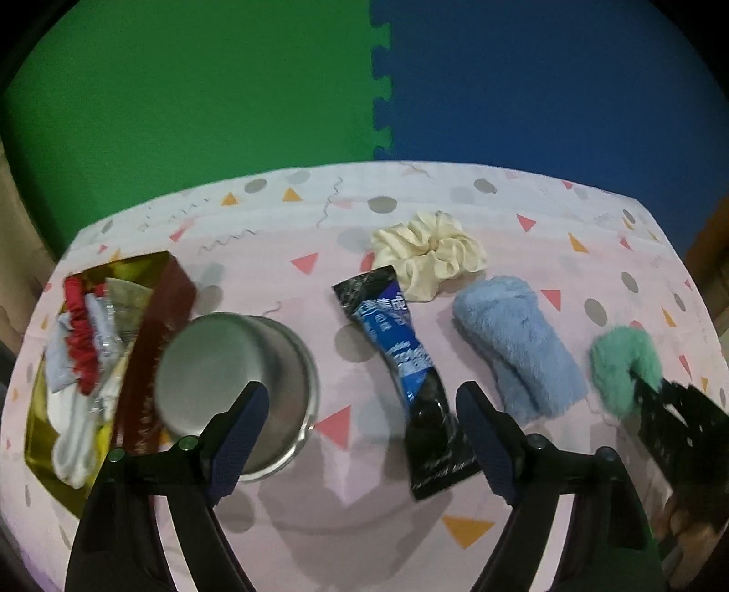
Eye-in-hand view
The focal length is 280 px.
<question>Tell me which of the cream satin scrunchie at (x=428, y=255) and the folded blue fuzzy cloth at (x=520, y=351) sits nearer to the lens. Reply in plain English.</question>
<answer>The folded blue fuzzy cloth sits closer.</answer>
<question>Find the real distance, not the image one, between the folded blue fuzzy cloth at (x=520, y=351) and the cream satin scrunchie at (x=428, y=255). Reply in plain English.</question>
<answer>roughly 10.1 centimeters</answer>
<question>I need the actual distance from the gold-lined dark red box at (x=155, y=353) to the black-and-blue packet at (x=406, y=364), not the on-screen one. Reply in plain English.</question>
<answer>approx 18.3 centimeters</answer>
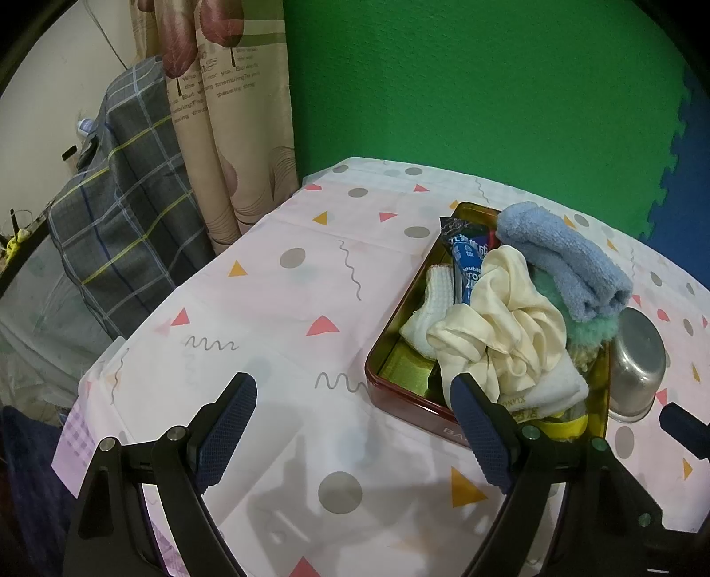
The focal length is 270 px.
<question>Tell me which of the patterned curtain at (x=221, y=111) and the spot at pixel (x=159, y=172) sits nearer to the lens. Reply in plain English.</question>
<answer>The patterned curtain at (x=221, y=111) sits closer.</answer>
<question>Find the real distance, not the image one, between the blue packet at (x=466, y=262) and the spot at pixel (x=523, y=295). Reply in plain English.</question>
<answer>roughly 6.0 centimeters</answer>
<question>I need the actual distance from the spot at pixel (x=294, y=420) to the spot at pixel (x=150, y=375), not the on-screen one. Reply in plain English.</question>
<answer>approx 17.2 centimeters</answer>
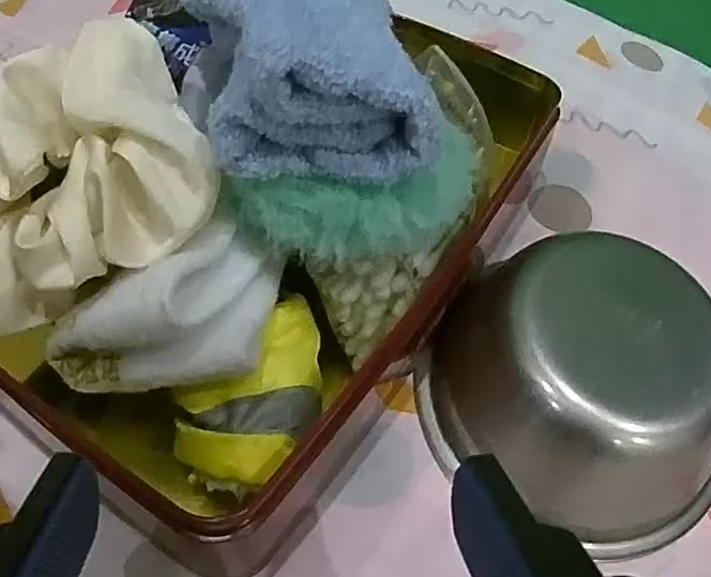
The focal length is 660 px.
<question>Tell me which of the spot at pixel (x=31, y=518) and the steel bowl at (x=595, y=370) sits nearer to the lens. Reply in plain English.</question>
<answer>The spot at pixel (x=31, y=518) sits closer.</answer>
<question>Find the real distance, not the image one, between the teal fuzzy scrunchie at (x=358, y=208) and the spot at pixel (x=82, y=349). Reply in plain English.</question>
<answer>roughly 8.6 centimeters</answer>
<question>I need the actual distance from the red tin at (x=288, y=505) to the cream scrunchie at (x=71, y=186), not the on-screen one. Reply in plain English.</question>
<answer>approx 10.3 centimeters</answer>
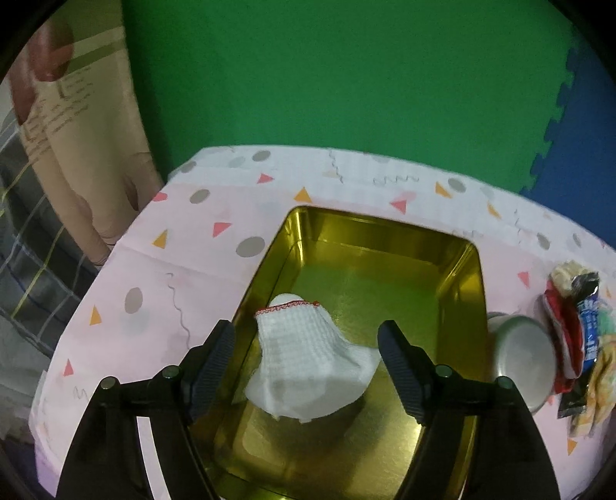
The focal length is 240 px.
<question>Tell me which of the gold tin at (x=458, y=262) and the white cloth at (x=308, y=362) sits nearer to the lens. Reply in plain English.</question>
<answer>The white cloth sits closer.</answer>
<question>Find the real distance, not the image one, between the gold tin at (x=458, y=262) and the white cloth at (x=308, y=362). Reply in plain English.</question>
<answer>roughly 16.4 centimeters</answer>
<question>I need the actual distance from the spot at pixel (x=388, y=302) to the spot at pixel (x=169, y=229), not the on-screen one. Reply in plain English.</question>
<answer>approx 28.0 centimeters</answer>
